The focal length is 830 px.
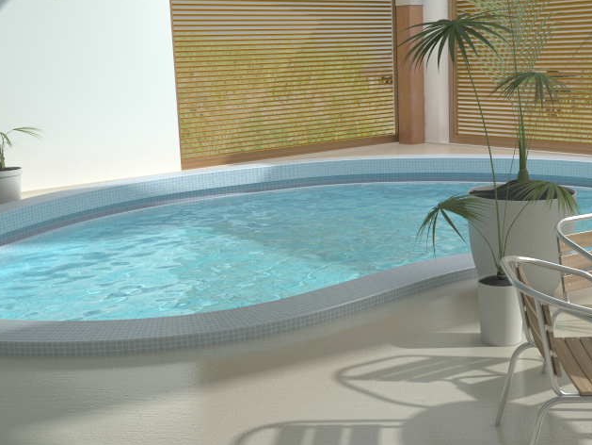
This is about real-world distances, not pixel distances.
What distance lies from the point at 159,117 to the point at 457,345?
24.3 feet

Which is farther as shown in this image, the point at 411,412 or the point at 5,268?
the point at 5,268

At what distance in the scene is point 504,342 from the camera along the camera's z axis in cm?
426

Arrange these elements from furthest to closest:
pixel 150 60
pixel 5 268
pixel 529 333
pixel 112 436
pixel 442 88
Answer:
1. pixel 442 88
2. pixel 150 60
3. pixel 5 268
4. pixel 112 436
5. pixel 529 333

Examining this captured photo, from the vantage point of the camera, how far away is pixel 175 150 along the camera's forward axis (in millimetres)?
11160

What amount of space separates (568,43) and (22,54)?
7247mm

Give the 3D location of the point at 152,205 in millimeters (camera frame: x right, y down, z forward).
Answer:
(-1745, -214, 10304)

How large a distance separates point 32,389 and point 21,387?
70 mm

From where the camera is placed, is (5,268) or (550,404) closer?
(550,404)

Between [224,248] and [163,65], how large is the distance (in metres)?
3.89

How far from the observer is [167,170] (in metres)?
11.1

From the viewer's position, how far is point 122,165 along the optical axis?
10748 millimetres

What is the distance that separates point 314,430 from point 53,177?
7.53 m

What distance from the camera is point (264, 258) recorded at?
24.4ft

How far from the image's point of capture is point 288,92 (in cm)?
1850

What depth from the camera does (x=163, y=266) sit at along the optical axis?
7.35 m

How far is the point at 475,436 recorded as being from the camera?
130 inches

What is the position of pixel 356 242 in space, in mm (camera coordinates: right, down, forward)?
(571, 191, 7872)

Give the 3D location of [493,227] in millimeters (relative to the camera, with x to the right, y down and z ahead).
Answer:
(1163, 31, 4846)

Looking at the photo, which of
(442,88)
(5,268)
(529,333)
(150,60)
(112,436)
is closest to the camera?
(529,333)

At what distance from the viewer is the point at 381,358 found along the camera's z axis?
4200 mm

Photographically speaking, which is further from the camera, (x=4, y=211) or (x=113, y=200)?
(x=113, y=200)

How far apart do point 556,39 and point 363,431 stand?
9628mm
